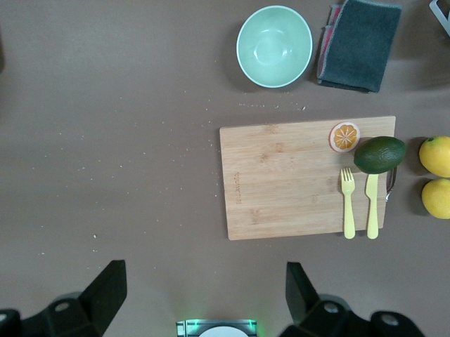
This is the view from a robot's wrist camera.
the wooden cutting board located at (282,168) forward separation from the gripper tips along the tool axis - 37 cm.
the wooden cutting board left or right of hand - Right.
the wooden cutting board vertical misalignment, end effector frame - 2 cm up.
